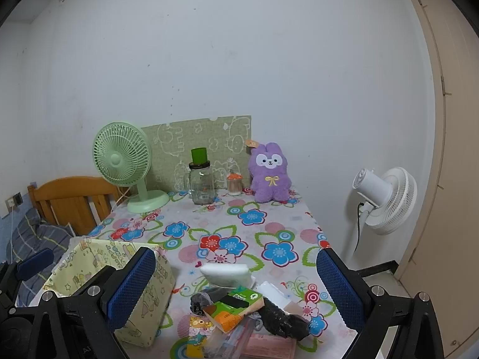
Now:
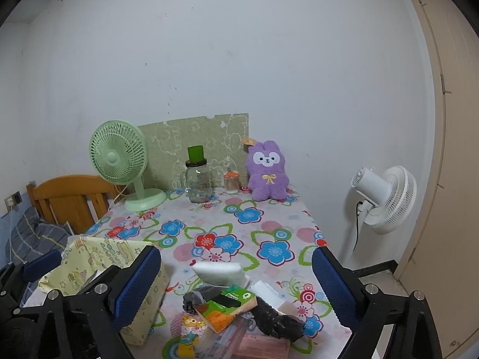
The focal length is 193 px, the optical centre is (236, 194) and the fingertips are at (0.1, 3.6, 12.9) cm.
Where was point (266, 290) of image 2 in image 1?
[272, 291]
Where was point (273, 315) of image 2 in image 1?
[280, 315]
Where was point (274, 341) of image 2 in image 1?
[280, 340]
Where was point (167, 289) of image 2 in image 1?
[174, 291]
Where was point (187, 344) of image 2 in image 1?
[196, 345]
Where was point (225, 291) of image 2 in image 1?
[233, 292]
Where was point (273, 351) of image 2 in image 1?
[280, 350]
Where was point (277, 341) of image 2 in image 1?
[283, 340]
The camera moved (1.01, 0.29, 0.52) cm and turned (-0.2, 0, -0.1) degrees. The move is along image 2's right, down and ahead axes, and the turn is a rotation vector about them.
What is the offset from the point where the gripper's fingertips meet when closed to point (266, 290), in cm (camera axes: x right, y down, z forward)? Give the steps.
In image 1: (272, 291)
Lens distortion: too large to triangulate
Depth ≈ 29.5 cm
Right of the camera ≈ 5.2 cm
Down from the camera ≈ 16.3 cm
Offset = (right, down, depth) − fingertips = (5.2, 16.3, 29.5) − (0.1, 3.6, 12.9) = (5.1, 12.7, 16.6) cm
Between the fingers? no
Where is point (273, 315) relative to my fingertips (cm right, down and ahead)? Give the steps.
In image 1: (280, 315)
Lens distortion: too large to triangulate
Depth ≈ 21.5 cm
Right of the camera ≈ 5.0 cm
Down from the camera ≈ 16.1 cm
Offset = (right, down, depth) − fingertips = (5.0, 16.1, 21.5) − (0.1, 3.6, 12.9) = (4.9, 12.5, 8.6) cm
Between the fingers? no
